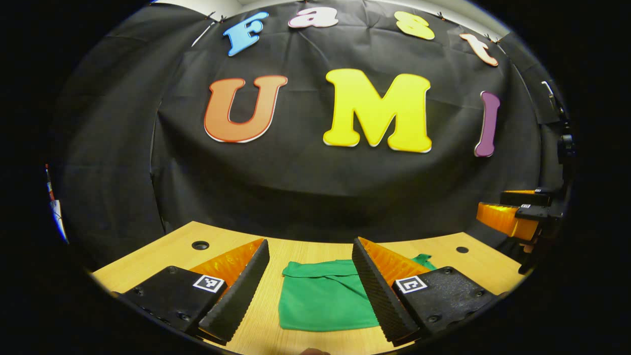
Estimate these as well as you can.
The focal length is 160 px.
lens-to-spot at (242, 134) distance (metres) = 0.471
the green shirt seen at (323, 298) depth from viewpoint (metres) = 0.227
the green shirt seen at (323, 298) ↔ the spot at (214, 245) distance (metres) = 0.353
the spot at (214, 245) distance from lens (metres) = 0.373
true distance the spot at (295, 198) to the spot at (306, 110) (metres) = 0.315
